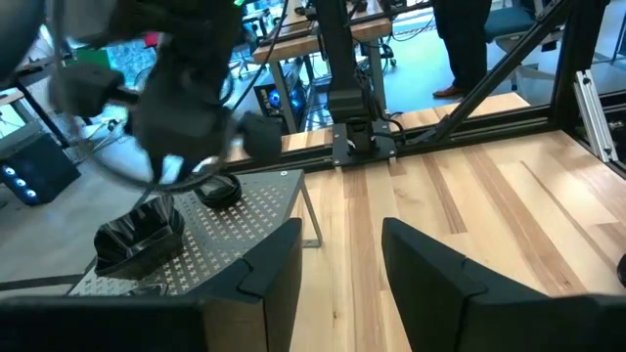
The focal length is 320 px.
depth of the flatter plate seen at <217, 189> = 38.9 cm
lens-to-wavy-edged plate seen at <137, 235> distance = 35.3 cm
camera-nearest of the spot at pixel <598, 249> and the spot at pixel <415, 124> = the spot at pixel <598, 249>
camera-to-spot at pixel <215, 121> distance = 27.7 cm
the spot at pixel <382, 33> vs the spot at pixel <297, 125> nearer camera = the spot at pixel <382, 33>
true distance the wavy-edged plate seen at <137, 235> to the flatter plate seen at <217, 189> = 10.1 cm
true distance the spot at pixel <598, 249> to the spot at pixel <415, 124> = 41.2 cm
